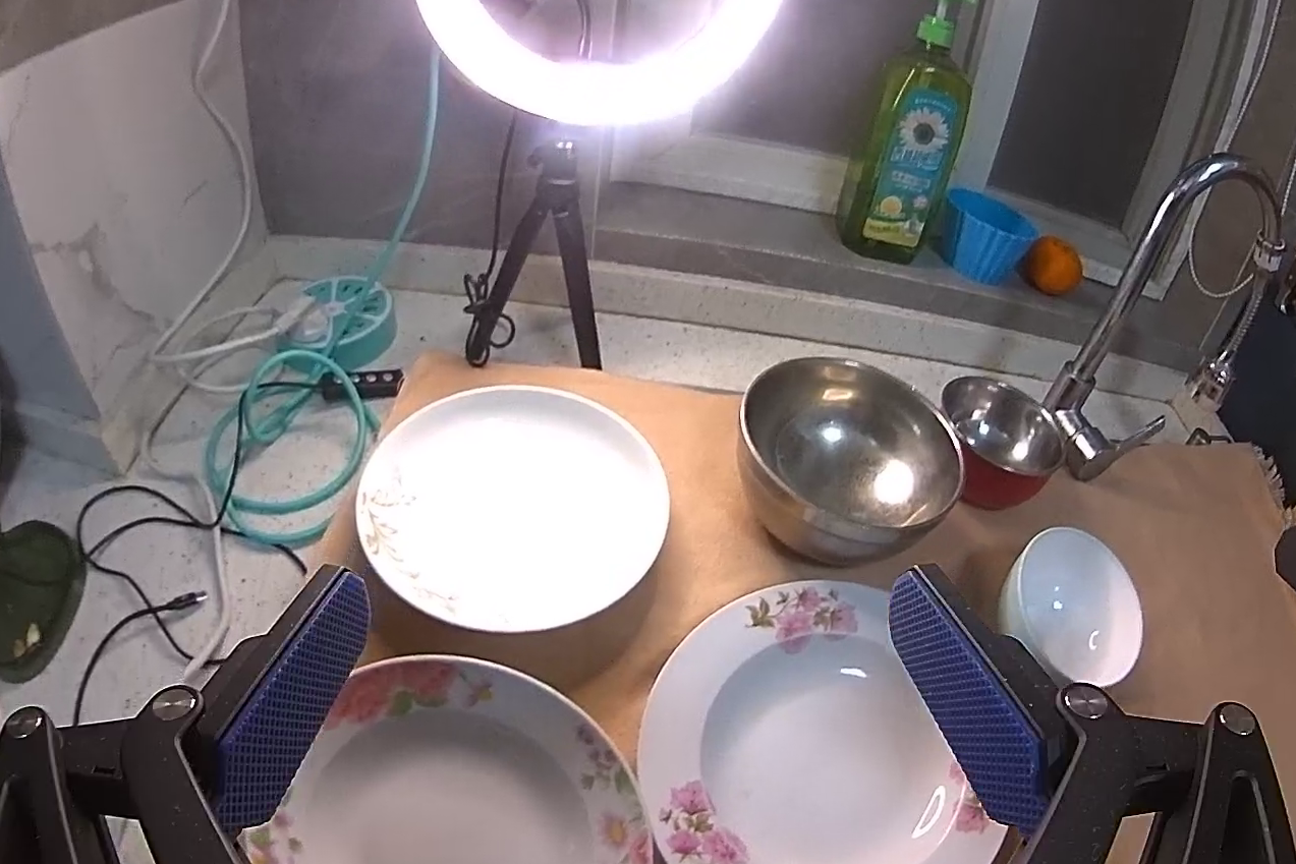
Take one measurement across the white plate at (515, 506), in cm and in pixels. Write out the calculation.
Physical size ≈ 17.6 cm
Edge pixels: (356, 508), (668, 508)
Apparent size = 668 − 356 = 312 px
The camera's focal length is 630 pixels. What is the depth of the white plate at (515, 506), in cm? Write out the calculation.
Distance from the camera = focal length × physical size ÷ apparent size = 630 × 17.6 ÷ 312 = 35.5 cm
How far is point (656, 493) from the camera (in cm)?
35.4
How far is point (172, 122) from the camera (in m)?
0.378
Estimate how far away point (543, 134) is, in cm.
40.3
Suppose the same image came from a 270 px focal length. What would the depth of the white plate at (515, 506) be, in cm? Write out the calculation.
Distance from the camera = focal length × physical size ÷ apparent size = 270 × 17.6 ÷ 312 = 15.2 cm
